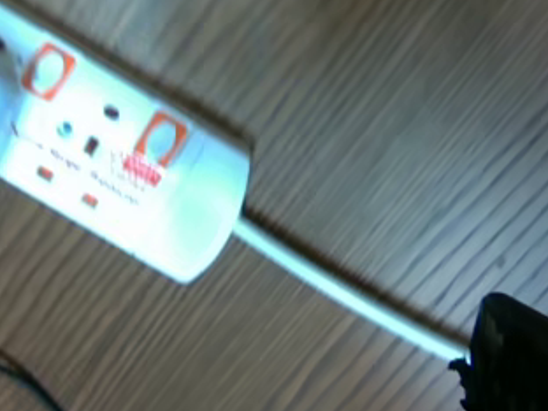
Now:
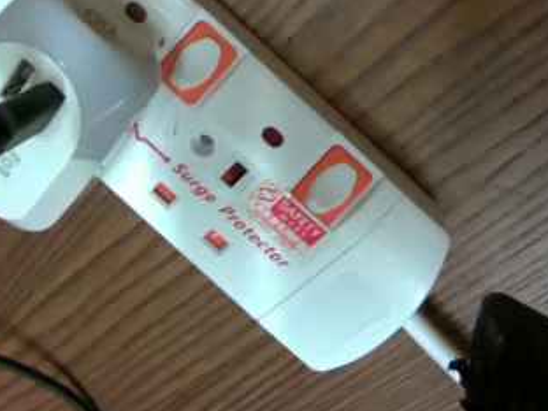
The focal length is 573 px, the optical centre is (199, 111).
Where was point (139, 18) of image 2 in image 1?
[0, 47]
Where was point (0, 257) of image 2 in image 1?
out of view
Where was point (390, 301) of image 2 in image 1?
[220, 214]
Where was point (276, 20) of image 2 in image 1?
[103, 33]
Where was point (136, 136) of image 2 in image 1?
[14, 133]
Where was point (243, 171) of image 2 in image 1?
[96, 142]
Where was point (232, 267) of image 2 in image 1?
[106, 217]
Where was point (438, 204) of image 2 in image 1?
[243, 139]
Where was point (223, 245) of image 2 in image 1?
[95, 201]
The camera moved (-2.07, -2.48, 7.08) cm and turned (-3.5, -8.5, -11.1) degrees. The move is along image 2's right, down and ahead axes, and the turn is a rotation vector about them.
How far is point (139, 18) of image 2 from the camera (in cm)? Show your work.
Match in image 1: (0, 47)
Lens distortion: small
With the camera's turn undone = (0, 47) rotated by (3.5, 8.5, 11.1) degrees = (108, -14)
Parallax in y = -14 - 18 = -32 px
Pixels from centre = -14 - 111 = -125 px
Depth = (focal length · move down - pixels from centre · move ahead) / parallax = (573 · (-2.48) - (-125) · 7.08) / (-32) = (-1421.04 - (-885)) / (-32) = -536.04 / (-32) = 16.8 cm
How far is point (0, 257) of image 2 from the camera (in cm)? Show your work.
Match in image 1: out of view, so can't triangulate
Depth ≈ 24.6 cm
